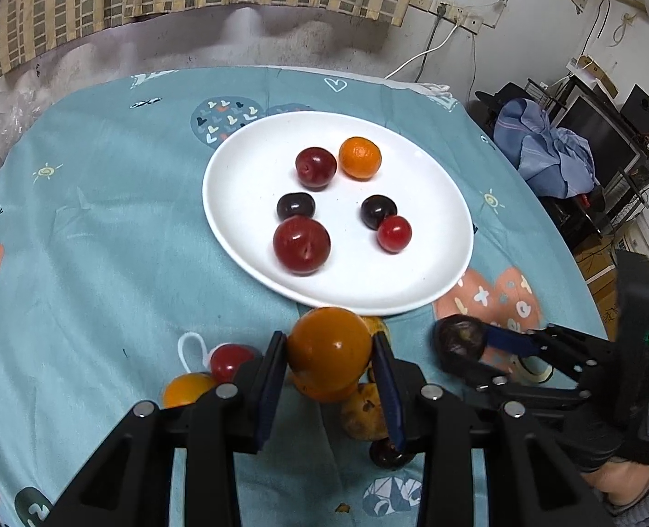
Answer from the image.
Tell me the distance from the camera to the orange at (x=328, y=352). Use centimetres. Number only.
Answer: 10.3
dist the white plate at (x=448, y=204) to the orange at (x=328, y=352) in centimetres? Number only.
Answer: 24.1
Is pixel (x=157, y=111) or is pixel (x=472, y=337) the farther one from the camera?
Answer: pixel (x=157, y=111)
